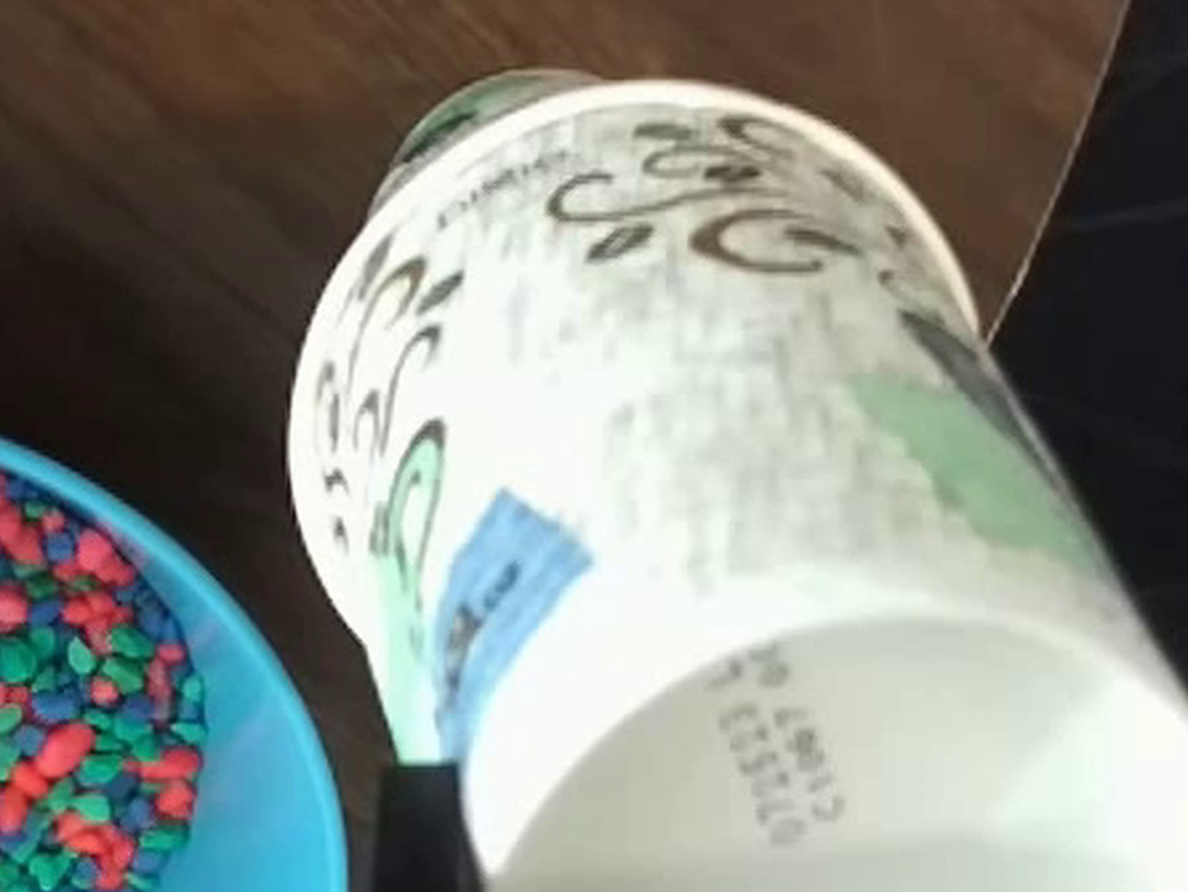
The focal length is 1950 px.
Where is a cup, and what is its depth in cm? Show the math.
Position in the image: (696, 531)
Opposite edges: (463, 796), (1060, 476)
Size in pixels = sqrt((1060 - 463)^2 + (796 - 476)^2) = 677 px
True size ≈ 5.6 cm
Depth = focal length * true size / size in pixels = 1950 * 5.6 / 677 = 16.1 cm
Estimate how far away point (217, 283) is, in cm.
35.3
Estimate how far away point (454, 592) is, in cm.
17.2
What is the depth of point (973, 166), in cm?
35.4
